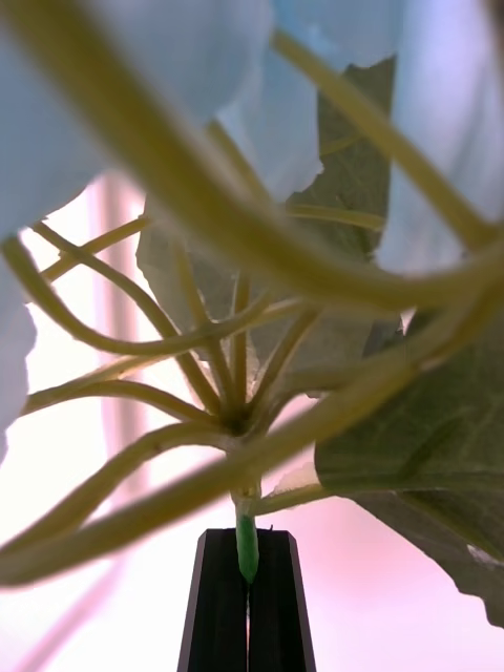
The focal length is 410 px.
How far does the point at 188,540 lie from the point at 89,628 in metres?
0.118

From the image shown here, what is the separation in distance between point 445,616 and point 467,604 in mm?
19

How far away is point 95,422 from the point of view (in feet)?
0.919

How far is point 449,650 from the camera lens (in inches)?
12.06

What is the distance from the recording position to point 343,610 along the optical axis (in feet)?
0.997

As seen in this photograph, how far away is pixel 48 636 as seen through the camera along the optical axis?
32.4 cm

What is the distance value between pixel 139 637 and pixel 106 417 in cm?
18.7

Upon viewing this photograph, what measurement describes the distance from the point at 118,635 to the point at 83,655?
0.037 metres

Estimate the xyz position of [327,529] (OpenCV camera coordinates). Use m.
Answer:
(0.055, 0.137, 0.290)

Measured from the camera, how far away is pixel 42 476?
0.953 ft

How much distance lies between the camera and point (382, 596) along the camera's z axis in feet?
0.983

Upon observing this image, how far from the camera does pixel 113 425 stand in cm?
28.0

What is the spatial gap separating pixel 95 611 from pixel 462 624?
27.8cm

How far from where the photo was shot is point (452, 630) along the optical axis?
303 mm

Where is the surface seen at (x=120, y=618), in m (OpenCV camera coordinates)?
(-0.101, 0.220, 0.317)

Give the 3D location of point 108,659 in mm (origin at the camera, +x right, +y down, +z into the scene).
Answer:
(-113, 260, 327)

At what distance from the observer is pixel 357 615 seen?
0.998 ft

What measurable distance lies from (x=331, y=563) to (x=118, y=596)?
16.5cm
